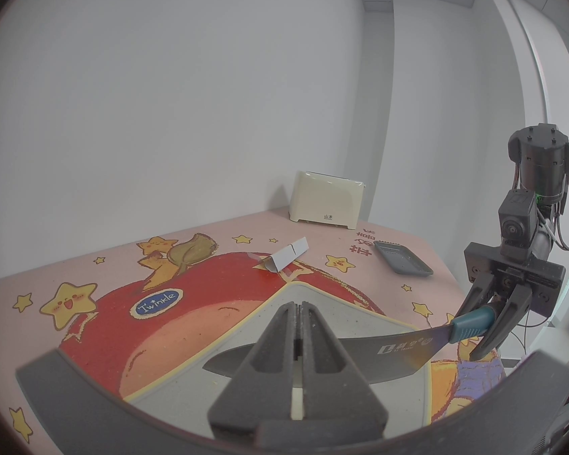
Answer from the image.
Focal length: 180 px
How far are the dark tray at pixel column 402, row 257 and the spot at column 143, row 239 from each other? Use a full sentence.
From the dark tray at pixel column 402, row 257 to the spot at column 143, row 239 it is 0.563 meters.

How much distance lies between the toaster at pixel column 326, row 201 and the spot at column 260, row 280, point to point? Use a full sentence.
The vector from the toaster at pixel column 326, row 201 to the spot at column 260, row 280 has a length of 0.372 meters.

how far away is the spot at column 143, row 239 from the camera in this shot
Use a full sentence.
The distance from the camera to the spot at column 143, row 239 is 0.287 meters.

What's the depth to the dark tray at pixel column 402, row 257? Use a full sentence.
From the look of it, the dark tray at pixel column 402, row 257 is 0.371 meters from the camera.

